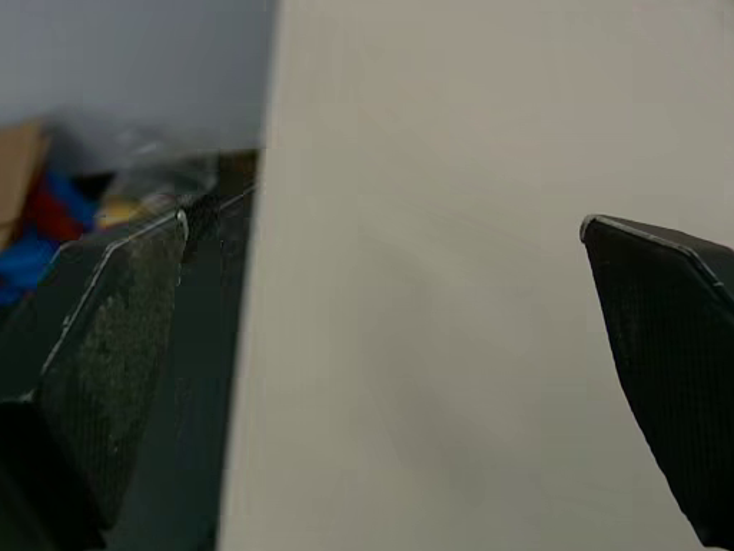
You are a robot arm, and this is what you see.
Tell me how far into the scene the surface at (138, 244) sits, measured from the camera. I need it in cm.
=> 7.7 cm
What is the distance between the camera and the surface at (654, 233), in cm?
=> 8.3 cm
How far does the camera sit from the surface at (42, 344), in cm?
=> 5.7 cm
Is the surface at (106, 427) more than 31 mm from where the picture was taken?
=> yes
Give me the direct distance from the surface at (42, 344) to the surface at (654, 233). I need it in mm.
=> 81 mm
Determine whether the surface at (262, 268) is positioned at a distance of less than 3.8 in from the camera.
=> no
